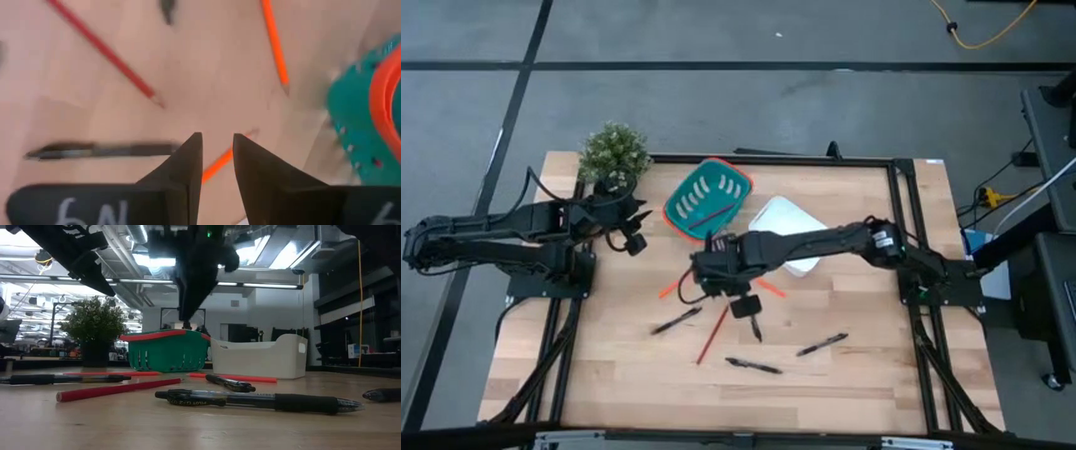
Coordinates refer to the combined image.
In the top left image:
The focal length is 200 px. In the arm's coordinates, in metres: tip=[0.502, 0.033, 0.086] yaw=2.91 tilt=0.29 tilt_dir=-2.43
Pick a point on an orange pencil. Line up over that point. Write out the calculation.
Orange pencil: pixel (219, 161)
Where the gripper would land: (195, 119)
Error right in the image ≈ 0.027 m
Error up in the image ≈ -0.046 m
Image right, in the arm's axes = (cos(yaw), sin(yaw)) = (cos(2.91), sin(2.91)) = (-0.973, 0.230)
Image up, in the arm's axes = (-sin(yaw), cos(yaw)) = (-0.230, -0.973)
Move = error right × image right + error up × image up = 0.027 × (-0.973, 0.230) + (-0.046) × (-0.230, -0.973) = (-0.016, 0.051) m
Target = tip + move = (0.502, 0.033) + (-0.016, 0.051) = (0.486, 0.084) m
Length of the move = √((-0.016)² + 0.051²) = 0.053 m
Lined up before moving (within 0.02 m)? 0.053 ≥ 0.02, so no
